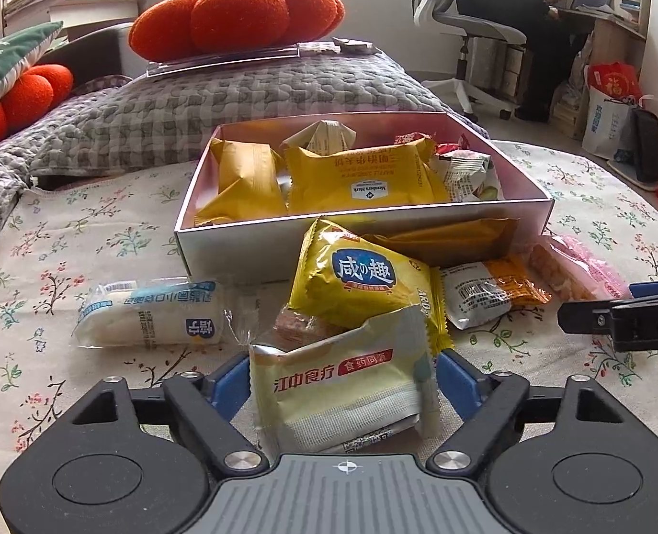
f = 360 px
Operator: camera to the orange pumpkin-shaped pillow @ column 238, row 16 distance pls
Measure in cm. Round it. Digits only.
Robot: 37
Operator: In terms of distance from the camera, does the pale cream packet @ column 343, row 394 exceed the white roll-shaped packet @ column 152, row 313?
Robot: No.
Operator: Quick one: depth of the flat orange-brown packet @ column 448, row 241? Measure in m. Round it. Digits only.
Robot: 0.20
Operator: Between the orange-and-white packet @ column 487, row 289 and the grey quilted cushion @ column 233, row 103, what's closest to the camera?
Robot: orange-and-white packet
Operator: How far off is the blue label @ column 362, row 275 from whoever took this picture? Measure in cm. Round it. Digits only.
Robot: 16
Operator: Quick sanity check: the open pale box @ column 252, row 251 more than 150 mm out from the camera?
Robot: Yes.
